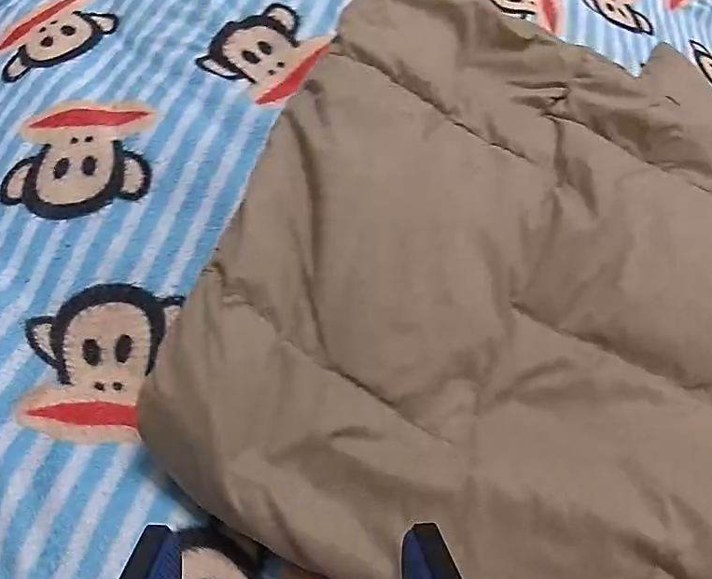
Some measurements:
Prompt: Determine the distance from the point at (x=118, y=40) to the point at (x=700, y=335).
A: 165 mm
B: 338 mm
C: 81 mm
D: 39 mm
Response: B: 338 mm

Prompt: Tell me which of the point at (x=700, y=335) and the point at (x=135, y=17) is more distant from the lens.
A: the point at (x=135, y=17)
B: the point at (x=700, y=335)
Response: A: the point at (x=135, y=17)

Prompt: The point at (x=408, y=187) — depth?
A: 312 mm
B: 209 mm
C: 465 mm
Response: B: 209 mm

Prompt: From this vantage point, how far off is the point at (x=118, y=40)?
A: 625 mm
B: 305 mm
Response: B: 305 mm

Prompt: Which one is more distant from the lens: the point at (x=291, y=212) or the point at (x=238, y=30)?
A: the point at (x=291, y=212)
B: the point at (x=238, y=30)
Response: B: the point at (x=238, y=30)

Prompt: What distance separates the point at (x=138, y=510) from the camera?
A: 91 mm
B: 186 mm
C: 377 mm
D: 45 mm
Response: B: 186 mm

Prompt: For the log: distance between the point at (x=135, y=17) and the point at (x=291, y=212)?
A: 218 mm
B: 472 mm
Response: A: 218 mm

